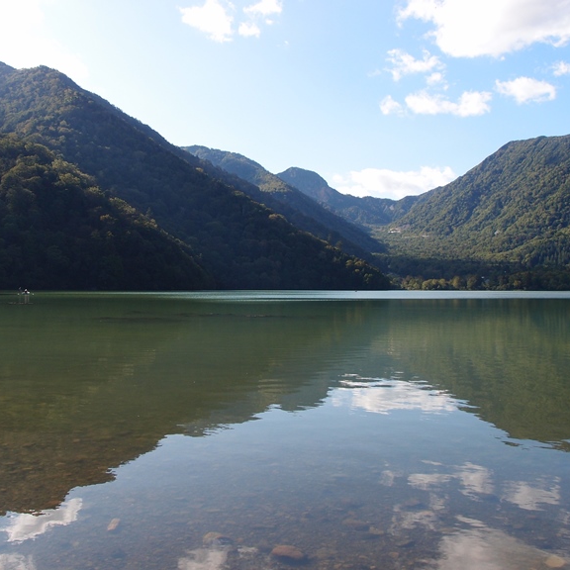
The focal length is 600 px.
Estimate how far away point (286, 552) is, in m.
5.855
